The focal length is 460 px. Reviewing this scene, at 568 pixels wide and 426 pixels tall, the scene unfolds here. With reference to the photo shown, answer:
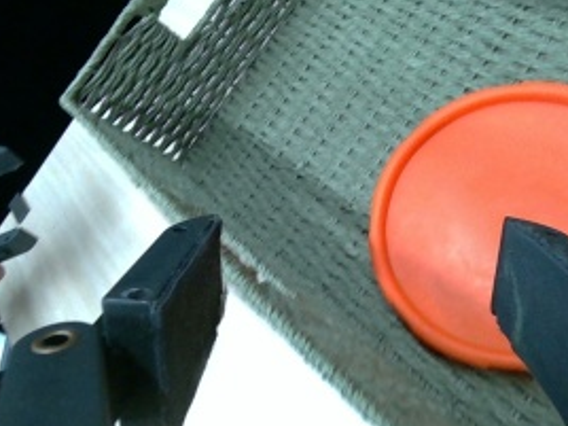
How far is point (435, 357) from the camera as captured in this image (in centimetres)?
24.2

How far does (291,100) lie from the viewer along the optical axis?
36.8 cm

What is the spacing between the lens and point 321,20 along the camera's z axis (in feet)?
1.246

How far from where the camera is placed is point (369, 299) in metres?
0.275

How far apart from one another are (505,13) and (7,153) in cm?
40.6

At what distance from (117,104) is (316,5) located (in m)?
0.183

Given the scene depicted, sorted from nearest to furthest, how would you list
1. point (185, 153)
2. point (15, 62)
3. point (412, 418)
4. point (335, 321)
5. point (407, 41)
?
point (412, 418)
point (335, 321)
point (407, 41)
point (185, 153)
point (15, 62)

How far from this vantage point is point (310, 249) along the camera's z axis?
1.021 feet

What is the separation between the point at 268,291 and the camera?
0.683 ft

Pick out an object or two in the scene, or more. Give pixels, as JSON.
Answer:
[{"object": "disc", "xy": [530, 217]}]

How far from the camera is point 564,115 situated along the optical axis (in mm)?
229

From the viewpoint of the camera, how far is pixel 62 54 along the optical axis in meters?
0.782

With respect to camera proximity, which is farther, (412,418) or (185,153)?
(185,153)

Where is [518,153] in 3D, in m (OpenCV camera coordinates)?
(0.126, -0.032, 0.240)

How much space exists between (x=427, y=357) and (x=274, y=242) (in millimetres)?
132

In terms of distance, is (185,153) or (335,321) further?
(185,153)

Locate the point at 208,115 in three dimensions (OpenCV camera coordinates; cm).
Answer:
(-6.5, -8.5, 40.6)

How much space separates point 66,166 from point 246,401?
37.6cm
